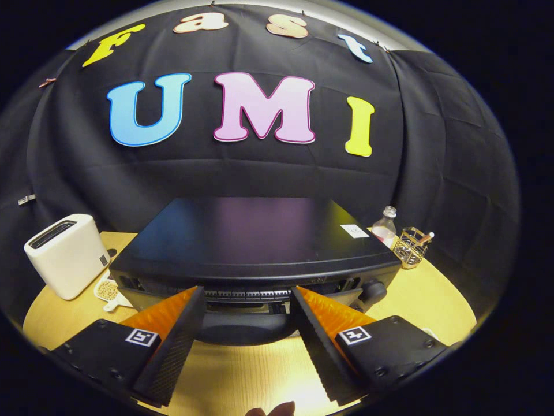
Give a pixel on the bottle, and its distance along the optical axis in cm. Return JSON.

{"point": [386, 228], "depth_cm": 37.2}

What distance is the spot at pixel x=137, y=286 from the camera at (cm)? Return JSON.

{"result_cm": 13.1}

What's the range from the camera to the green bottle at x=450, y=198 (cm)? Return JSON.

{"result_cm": null}

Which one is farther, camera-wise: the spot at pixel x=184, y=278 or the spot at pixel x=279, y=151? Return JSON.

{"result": "spot at pixel x=279, y=151"}

